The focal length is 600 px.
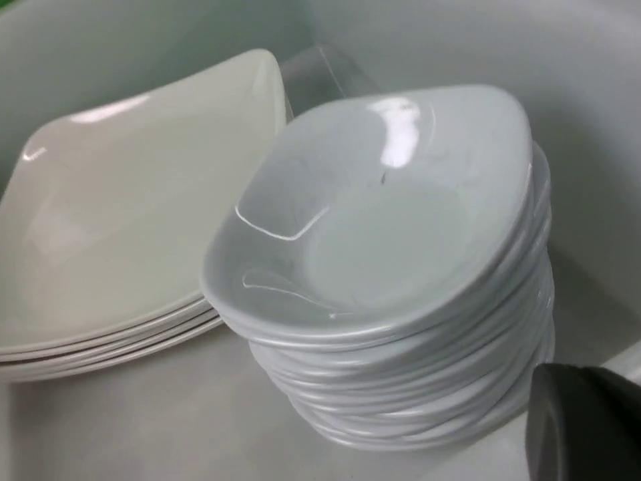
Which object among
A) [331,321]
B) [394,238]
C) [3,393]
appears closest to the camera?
[331,321]

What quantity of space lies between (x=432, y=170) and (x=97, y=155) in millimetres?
346

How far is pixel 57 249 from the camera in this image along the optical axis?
441 millimetres

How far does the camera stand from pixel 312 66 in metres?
0.554

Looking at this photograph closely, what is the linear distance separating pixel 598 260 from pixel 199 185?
267 millimetres

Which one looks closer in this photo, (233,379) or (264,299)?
(264,299)

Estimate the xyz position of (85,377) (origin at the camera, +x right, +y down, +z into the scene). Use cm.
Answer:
(-15.1, 8.8, 39.7)

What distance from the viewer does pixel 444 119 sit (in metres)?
0.249

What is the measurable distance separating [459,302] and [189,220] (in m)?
0.260

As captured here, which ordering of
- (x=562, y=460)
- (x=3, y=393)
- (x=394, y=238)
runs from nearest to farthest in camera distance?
1. (x=562, y=460)
2. (x=394, y=238)
3. (x=3, y=393)

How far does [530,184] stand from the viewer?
0.201 m

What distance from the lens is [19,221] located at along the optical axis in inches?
18.66

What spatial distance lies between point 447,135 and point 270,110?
21.9cm

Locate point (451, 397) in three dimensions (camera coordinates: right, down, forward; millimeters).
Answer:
(49, 58, 222)

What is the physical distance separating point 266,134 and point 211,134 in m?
0.054

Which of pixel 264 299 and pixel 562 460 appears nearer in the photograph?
pixel 562 460

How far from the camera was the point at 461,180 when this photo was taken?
9.33 inches

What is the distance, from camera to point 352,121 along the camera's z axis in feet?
0.891

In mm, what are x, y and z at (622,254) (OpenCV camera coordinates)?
(137, 6, 267)

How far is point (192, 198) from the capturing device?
16.74 inches

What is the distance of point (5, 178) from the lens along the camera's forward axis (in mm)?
542

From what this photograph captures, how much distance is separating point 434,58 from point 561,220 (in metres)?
0.123

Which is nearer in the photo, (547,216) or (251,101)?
(547,216)
